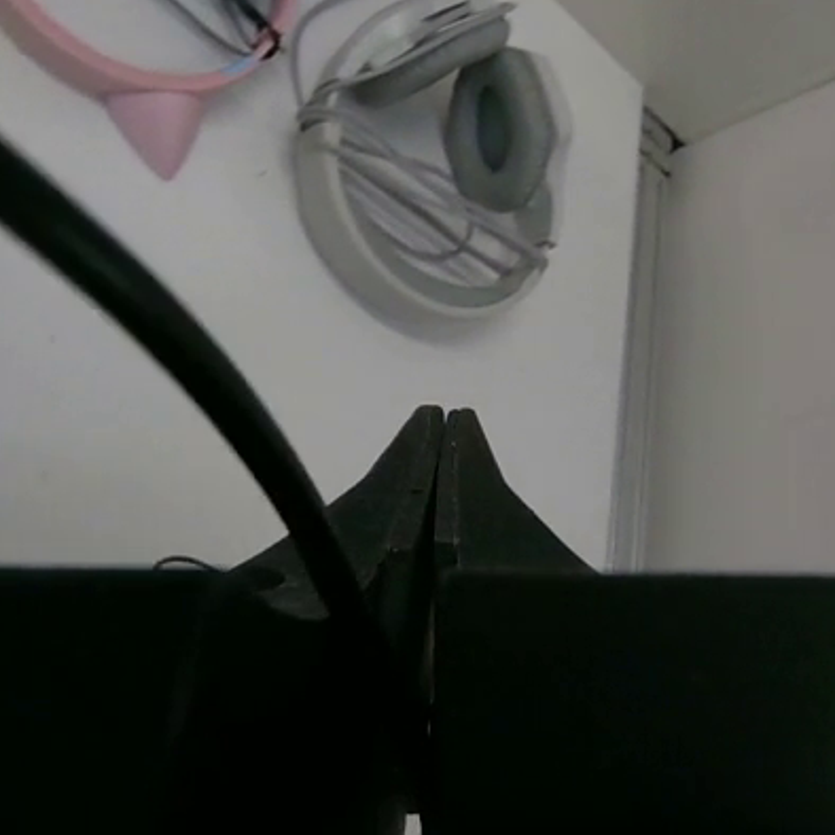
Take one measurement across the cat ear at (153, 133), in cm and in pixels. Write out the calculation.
Actual size ≈ 4.0 cm
Edges: (153, 94), (153, 170)
Size in the image = 170 - 94 = 76 px
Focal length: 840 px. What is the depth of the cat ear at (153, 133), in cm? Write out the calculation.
Depth = focal length × actual size / size in the image = 840 × 4.0 / 76 = 44.2 cm
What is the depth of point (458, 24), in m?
0.512
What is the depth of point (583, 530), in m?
0.619
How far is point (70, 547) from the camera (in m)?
0.370
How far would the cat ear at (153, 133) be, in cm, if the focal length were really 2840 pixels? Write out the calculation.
Depth = focal length × actual size / size in the image = 2840 × 4.0 / 76 = 149.5 cm
